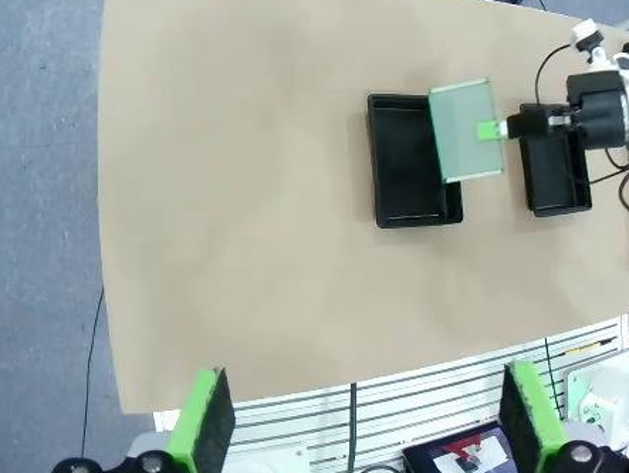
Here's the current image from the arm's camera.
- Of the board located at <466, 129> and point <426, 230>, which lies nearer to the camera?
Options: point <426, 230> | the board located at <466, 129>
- the board located at <466, 129>
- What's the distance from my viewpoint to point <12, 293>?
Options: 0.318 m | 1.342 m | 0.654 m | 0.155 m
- 1.342 m
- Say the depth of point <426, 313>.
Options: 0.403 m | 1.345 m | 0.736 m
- 0.736 m
